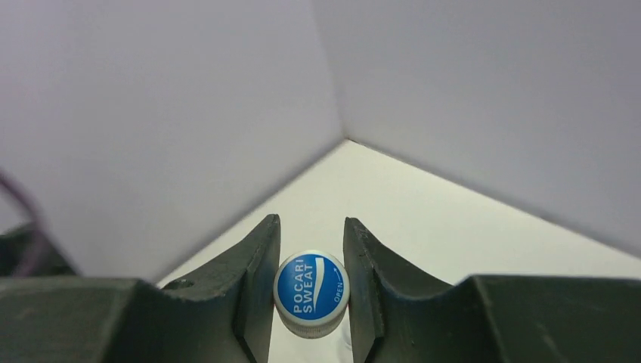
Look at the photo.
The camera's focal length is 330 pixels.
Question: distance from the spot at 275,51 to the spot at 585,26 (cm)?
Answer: approx. 55.4 cm

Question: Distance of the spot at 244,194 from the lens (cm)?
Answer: approx. 83.4 cm

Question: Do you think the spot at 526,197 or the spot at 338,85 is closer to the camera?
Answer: the spot at 526,197

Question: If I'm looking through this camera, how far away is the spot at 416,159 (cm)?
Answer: approx. 83.5 cm

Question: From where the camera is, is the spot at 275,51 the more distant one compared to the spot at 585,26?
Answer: yes

